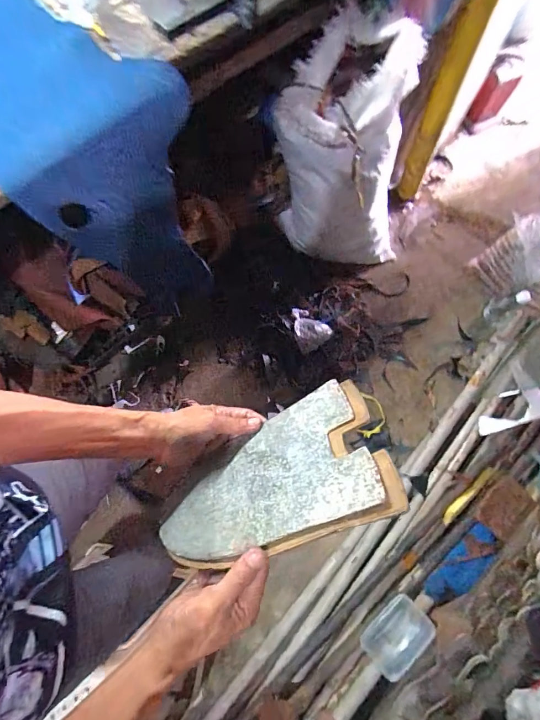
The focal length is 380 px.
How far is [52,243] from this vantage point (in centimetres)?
88.5

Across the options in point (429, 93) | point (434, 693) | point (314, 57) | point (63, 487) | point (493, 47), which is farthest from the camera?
point (493, 47)

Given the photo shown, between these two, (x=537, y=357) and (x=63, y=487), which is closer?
(x=63, y=487)

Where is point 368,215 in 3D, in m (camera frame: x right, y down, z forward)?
(0.318, -0.467, 1.252)

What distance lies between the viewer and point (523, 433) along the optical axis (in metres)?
1.218

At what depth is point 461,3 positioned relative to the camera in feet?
3.149

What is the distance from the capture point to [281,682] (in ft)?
3.335

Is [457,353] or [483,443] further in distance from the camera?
[457,353]

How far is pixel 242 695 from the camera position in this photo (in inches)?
41.46

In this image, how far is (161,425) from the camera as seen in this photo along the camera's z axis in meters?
0.427

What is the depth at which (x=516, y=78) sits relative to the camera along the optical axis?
1.550 meters

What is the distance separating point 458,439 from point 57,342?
1255 mm

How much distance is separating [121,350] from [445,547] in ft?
4.019

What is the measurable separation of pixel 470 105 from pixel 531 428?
4.118ft

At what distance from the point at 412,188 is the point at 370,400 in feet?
2.803

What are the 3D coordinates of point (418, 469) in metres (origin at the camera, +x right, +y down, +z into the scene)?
(0.462, 0.344, 1.197)

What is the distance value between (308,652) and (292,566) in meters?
0.233

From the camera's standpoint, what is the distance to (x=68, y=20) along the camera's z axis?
696mm

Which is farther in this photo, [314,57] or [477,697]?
[314,57]

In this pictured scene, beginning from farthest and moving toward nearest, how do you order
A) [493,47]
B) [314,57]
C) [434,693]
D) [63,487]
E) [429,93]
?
[493,47] > [429,93] > [314,57] > [434,693] > [63,487]

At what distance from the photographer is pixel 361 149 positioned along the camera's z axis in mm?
1013

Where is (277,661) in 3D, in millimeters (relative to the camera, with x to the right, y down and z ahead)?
(20, 839, 1054)

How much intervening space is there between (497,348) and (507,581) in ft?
2.420
